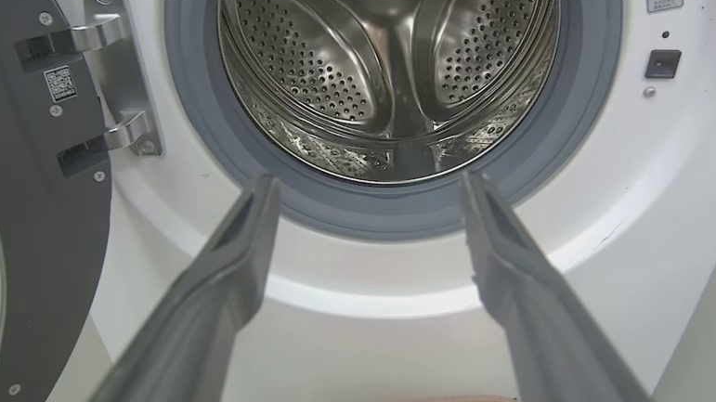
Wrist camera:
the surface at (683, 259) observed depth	40.3 cm
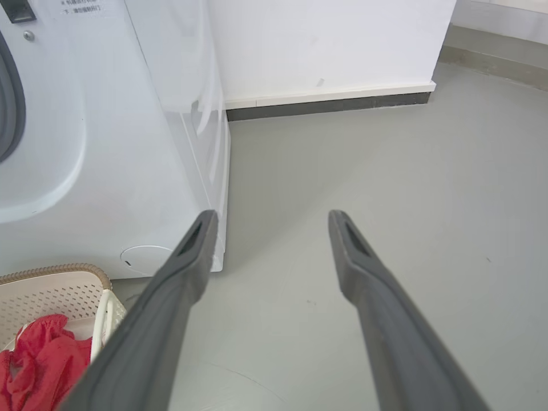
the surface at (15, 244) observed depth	43.4 cm
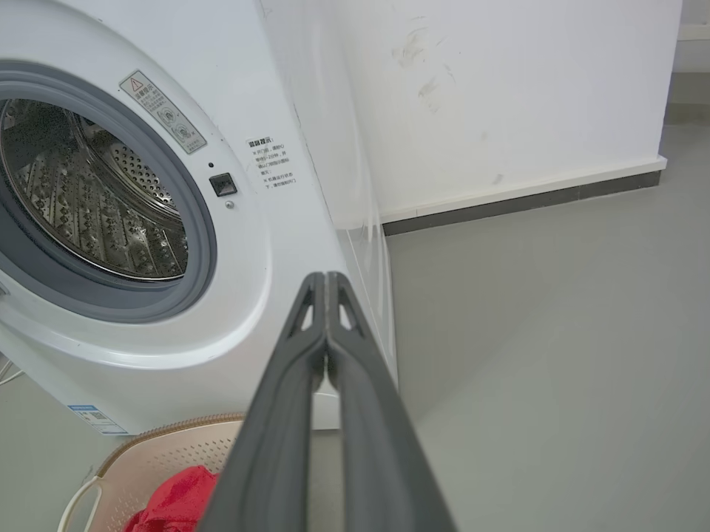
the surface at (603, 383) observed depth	60.0 cm
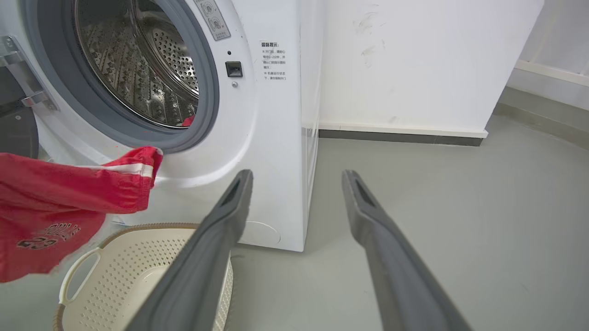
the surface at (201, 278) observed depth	6.2 cm
